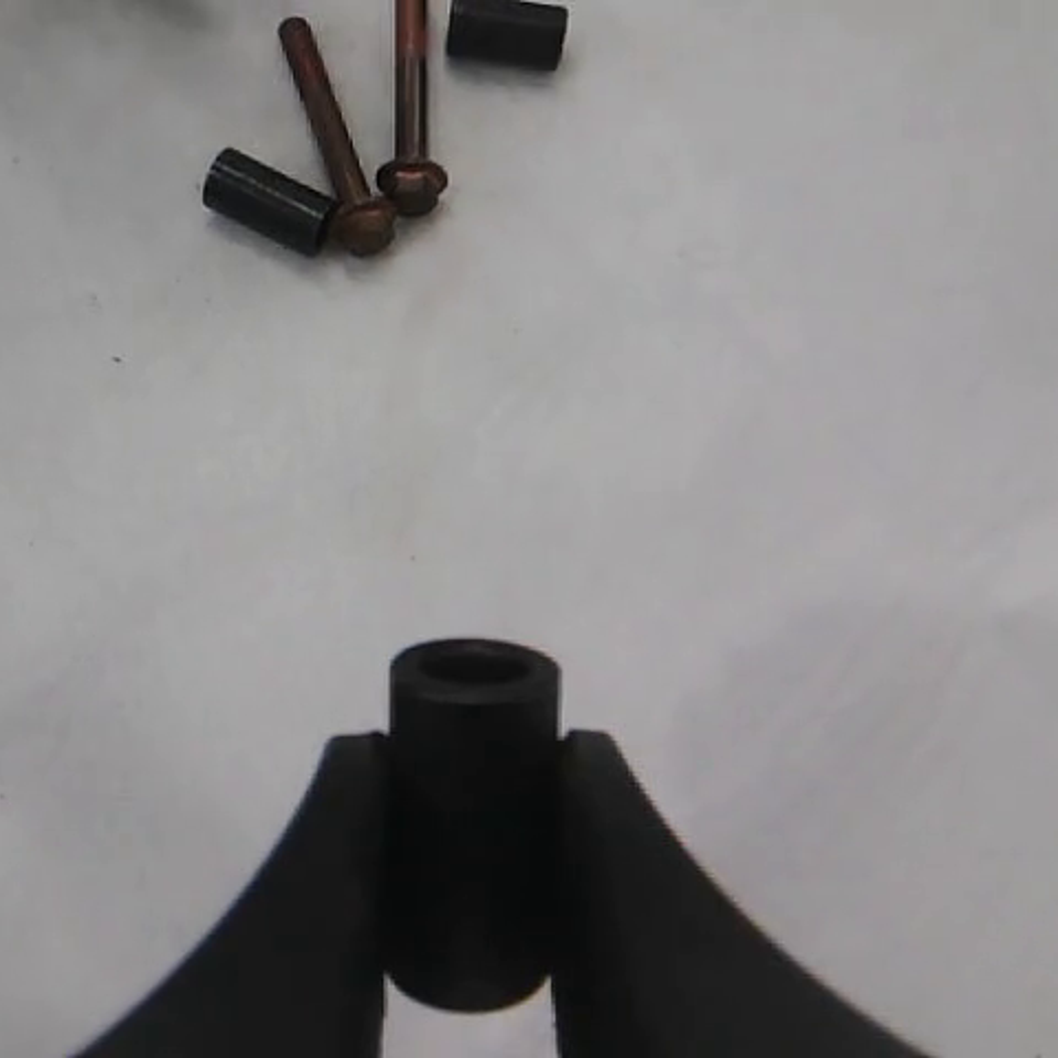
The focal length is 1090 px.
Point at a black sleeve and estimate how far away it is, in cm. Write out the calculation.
Pixel: (472, 825)
Endpoints: (473, 640), (473, 1010)
Size in pixels = 1010 - 640 = 370 px
Real size ≈ 3.6 cm
Distance = focal length * real size / size in pixels = 1090 * 3.6 / 370 = 10.6 cm
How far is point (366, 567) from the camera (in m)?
0.298
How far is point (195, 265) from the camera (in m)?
0.306
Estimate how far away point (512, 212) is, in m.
0.320
